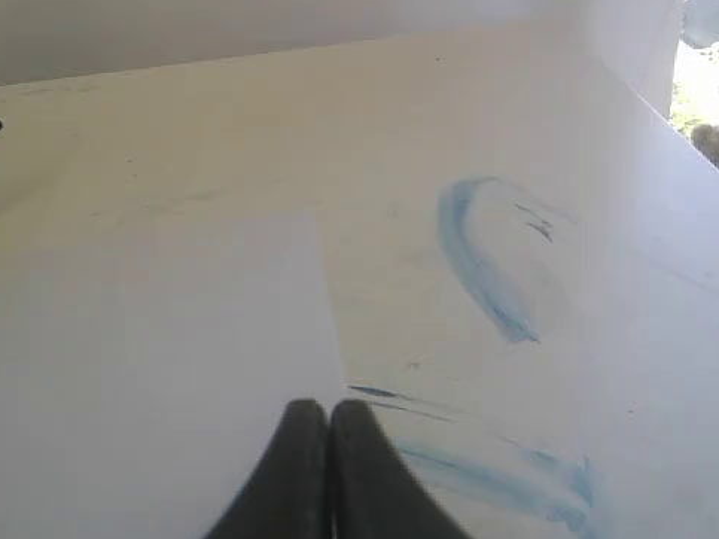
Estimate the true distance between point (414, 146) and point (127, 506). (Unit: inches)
Approx. 12.9 in
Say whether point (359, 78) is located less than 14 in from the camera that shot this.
No
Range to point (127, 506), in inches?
Approx. 11.9 in
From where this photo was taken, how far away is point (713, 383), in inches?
Approx. 13.5 in
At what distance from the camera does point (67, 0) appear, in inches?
Approx. 28.5 in
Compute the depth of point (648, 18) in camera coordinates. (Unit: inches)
Approx. 31.2 in
